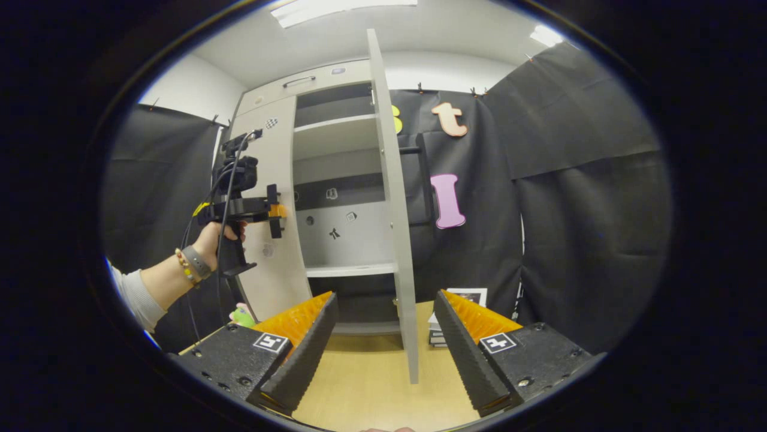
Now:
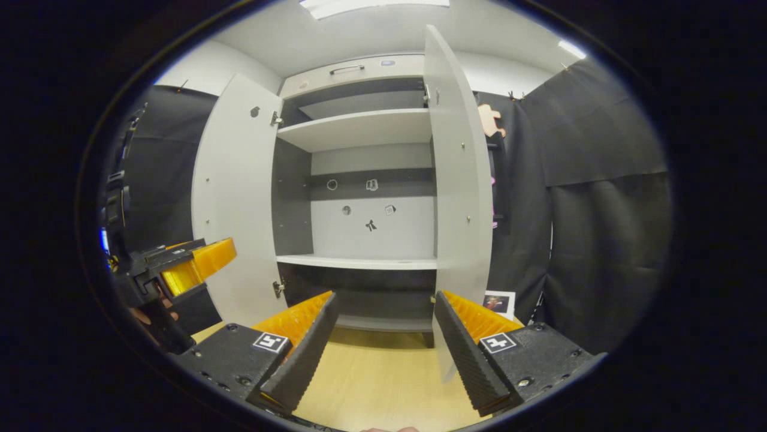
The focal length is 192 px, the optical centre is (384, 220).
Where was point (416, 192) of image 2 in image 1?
[375, 198]
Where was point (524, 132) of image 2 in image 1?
[486, 127]
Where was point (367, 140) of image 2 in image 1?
[323, 150]
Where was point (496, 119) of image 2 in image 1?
[457, 116]
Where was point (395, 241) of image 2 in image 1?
[359, 247]
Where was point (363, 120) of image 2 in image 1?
[313, 132]
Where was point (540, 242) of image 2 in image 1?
[511, 236]
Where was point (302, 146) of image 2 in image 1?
hidden
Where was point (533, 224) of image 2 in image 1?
[501, 218]
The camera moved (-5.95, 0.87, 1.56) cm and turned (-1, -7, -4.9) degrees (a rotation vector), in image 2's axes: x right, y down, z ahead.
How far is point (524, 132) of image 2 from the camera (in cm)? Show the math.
Match in image 1: (486, 127)
Lens distortion: too large to triangulate
Estimated depth: about 79.6 cm
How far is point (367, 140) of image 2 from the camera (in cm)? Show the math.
Match in image 1: (323, 150)
Lens distortion: too large to triangulate
Estimated depth: about 63.4 cm
